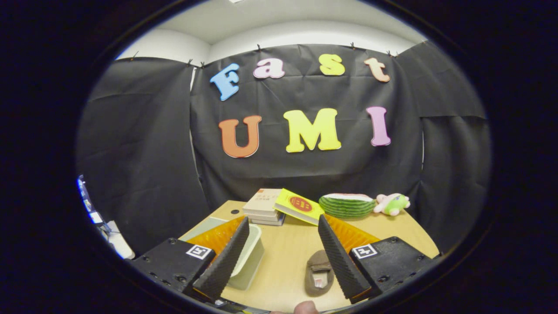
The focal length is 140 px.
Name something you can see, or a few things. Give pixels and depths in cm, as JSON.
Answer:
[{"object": "yellow book", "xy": [300, 206], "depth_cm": 65.3}, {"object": "small green-pink plush", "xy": [392, 203], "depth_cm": 54.1}, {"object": "watermelon-slice toy", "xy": [347, 205], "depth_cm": 60.2}]

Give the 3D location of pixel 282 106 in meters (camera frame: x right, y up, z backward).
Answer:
(-0.011, 0.438, -0.895)

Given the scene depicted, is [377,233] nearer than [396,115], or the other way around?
[377,233]

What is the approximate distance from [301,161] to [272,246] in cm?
61.5

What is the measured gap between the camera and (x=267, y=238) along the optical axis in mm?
536

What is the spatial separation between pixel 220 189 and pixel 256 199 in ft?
1.69

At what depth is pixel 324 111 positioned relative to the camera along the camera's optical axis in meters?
0.85

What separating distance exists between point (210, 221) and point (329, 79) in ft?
3.77

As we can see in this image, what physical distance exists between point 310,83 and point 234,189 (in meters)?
1.06

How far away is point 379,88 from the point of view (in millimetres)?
742

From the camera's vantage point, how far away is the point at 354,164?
0.86 m

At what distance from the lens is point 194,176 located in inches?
39.77

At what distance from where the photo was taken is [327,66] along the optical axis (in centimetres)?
78.6

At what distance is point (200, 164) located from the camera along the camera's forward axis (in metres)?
1.07

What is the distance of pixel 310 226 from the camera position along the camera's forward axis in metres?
0.61

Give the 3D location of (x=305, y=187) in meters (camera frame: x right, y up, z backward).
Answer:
(0.142, -0.192, -0.941)

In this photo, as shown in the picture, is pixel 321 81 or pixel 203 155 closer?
pixel 321 81

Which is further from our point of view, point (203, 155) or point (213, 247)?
point (203, 155)
